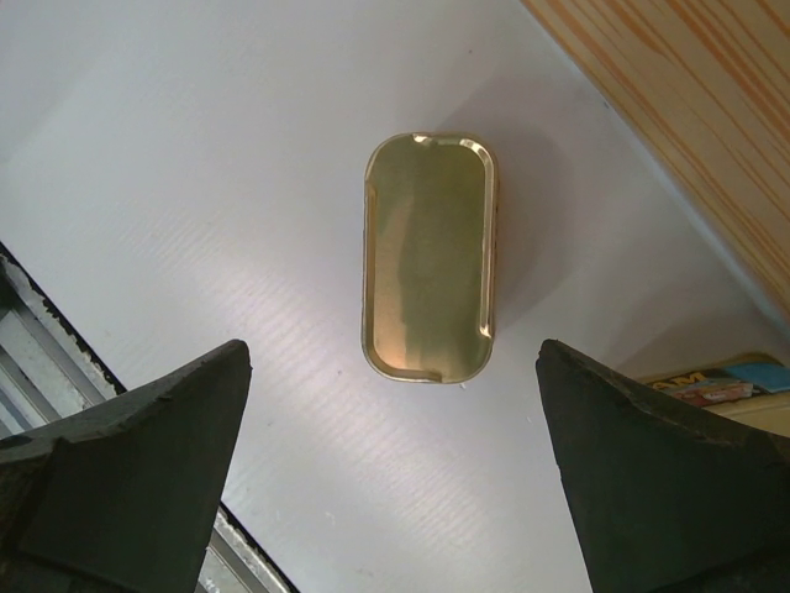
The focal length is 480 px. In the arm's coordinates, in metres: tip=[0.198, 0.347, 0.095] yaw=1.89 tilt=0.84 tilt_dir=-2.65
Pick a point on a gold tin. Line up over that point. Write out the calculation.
Gold tin: pixel (428, 182)
Going straight down, the gripper lands at: (410, 333)
Gap right in the image: about 0.006 m
Gap up in the image: about 0.057 m
Image right, in the arm's axes = (cos(yaw), sin(yaw)) = (cos(1.89), sin(1.89)) = (-0.314, 0.949)
Image up, in the arm's axes = (-sin(yaw), cos(yaw)) = (-0.949, -0.314)
Move = gap right * image right + gap up * image up = 0.006 * (-0.314, 0.949) + 0.057 * (-0.949, -0.314) = (-0.056, -0.012) m
Goal = tip + move = (0.198, 0.347) + (-0.056, -0.012) = (0.142, 0.335) m
Distance to move = sqrt((-0.056)^2 + (-0.012)^2) = 0.057 m
Lined up already (within 0.02 m)? 0.057 >= 0.02, so no
